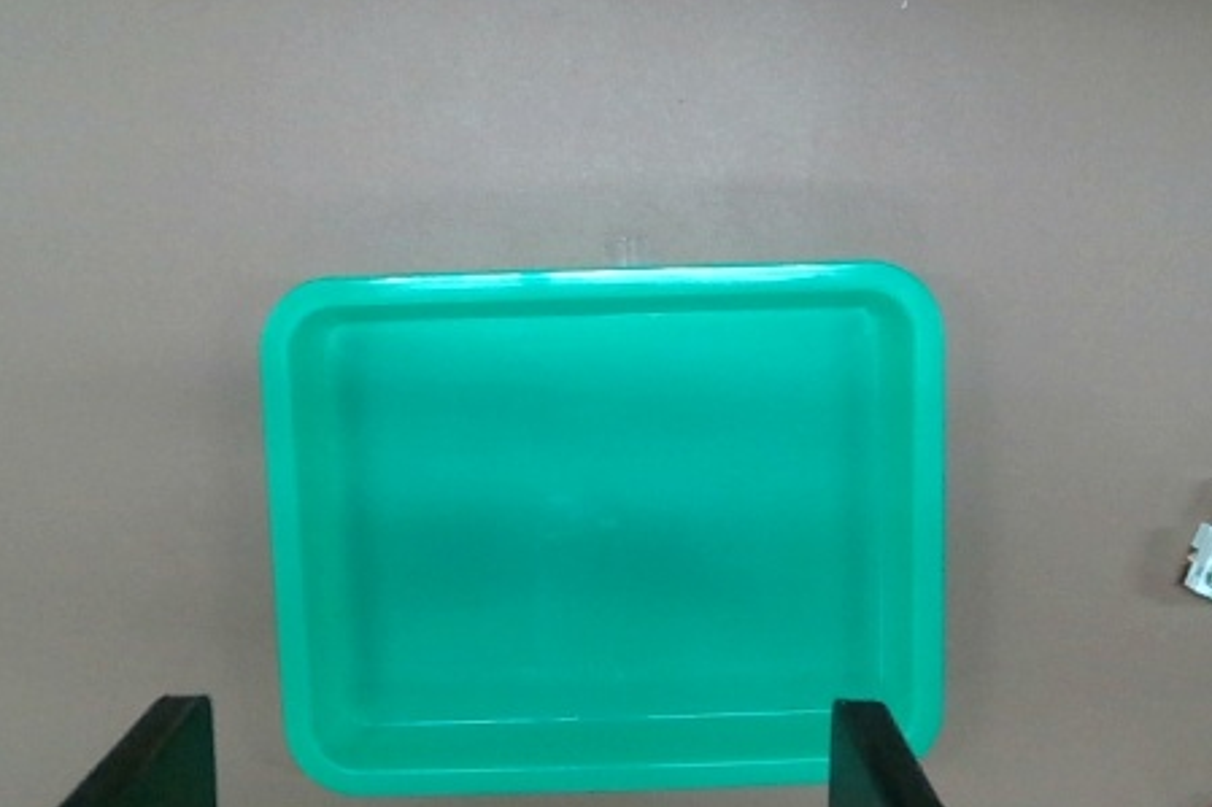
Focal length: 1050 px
the green tray physical width = 0.329 m
the green tray z distance from camera = 0.547 m
